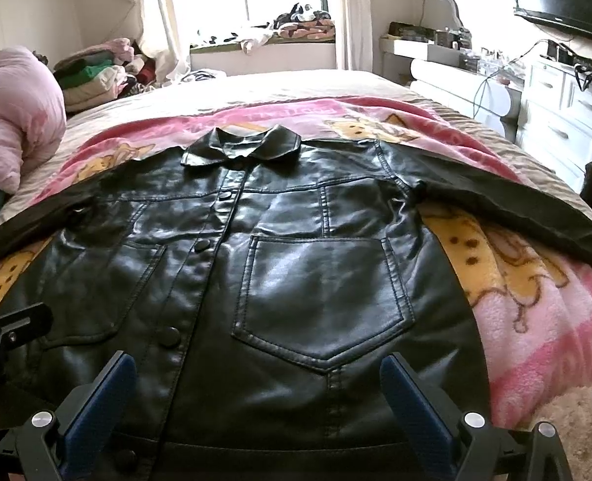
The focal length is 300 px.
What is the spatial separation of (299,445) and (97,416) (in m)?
0.113

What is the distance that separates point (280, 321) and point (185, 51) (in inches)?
116.03

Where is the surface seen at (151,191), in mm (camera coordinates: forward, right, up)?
(411, -214, 78)

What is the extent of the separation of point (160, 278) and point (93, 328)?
0.254 ft

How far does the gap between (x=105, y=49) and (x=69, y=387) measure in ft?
8.097

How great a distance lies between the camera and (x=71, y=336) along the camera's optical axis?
0.191 meters

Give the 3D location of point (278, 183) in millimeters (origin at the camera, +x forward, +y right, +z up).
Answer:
(403, -23, 76)

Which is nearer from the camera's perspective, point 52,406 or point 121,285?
point 52,406

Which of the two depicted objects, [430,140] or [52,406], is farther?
[430,140]

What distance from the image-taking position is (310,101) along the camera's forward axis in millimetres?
808

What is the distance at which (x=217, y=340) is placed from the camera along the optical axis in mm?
196

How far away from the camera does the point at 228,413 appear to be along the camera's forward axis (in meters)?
0.153

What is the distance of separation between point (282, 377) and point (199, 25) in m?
3.369

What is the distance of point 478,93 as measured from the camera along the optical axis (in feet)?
4.488

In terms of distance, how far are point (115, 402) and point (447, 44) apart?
2.702 meters

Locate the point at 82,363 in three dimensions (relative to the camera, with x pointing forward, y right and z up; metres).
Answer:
(0.172, -0.160, -0.091)

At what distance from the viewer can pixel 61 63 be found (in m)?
1.465

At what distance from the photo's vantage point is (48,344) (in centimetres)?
17.9

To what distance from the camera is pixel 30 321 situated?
0.105 metres

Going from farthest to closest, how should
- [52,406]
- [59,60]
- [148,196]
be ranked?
[59,60] → [148,196] → [52,406]

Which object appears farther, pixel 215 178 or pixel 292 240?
pixel 215 178

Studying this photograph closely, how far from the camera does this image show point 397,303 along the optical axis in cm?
21.4

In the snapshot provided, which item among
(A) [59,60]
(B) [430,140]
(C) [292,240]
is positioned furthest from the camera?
(A) [59,60]
